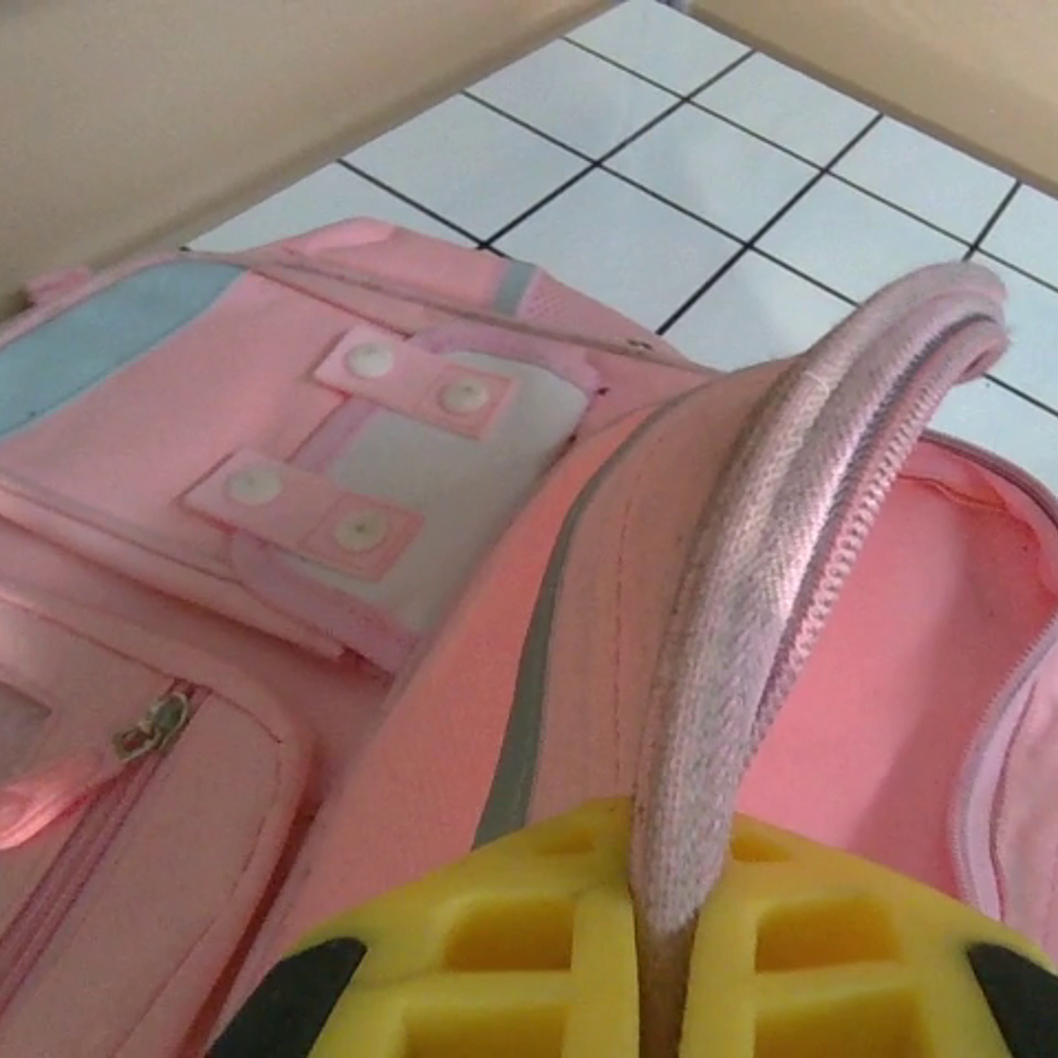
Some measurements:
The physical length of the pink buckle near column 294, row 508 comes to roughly 69 mm.
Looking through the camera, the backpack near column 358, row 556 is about 270 mm away.
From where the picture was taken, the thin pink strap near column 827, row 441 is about 84 mm away.
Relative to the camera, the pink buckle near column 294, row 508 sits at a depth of 277 mm.
